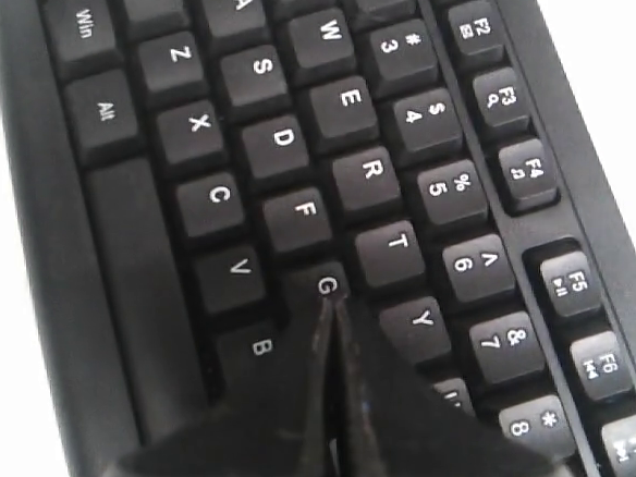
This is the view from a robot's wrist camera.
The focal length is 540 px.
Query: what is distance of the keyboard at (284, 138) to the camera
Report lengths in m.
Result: ~0.132 m
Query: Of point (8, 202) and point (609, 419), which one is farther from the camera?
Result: point (8, 202)
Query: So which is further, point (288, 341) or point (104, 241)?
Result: point (104, 241)
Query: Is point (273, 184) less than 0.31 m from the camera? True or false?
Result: true
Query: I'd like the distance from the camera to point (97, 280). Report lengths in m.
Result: ~0.132 m
